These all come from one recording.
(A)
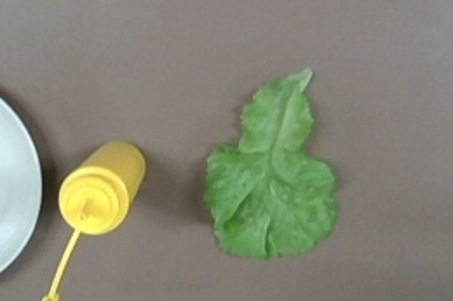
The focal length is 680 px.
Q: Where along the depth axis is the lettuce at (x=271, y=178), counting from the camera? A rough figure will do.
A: 0.58 meters.
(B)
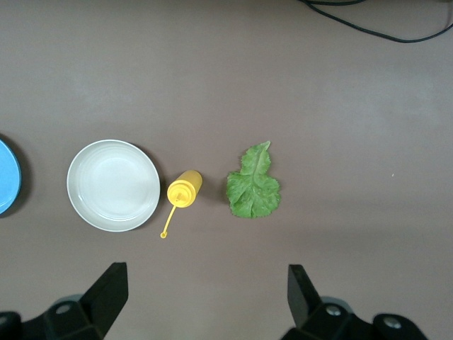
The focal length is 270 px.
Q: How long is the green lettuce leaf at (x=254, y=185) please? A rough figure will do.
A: 0.14 meters.
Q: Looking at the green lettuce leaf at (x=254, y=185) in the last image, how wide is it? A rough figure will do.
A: 0.10 meters.
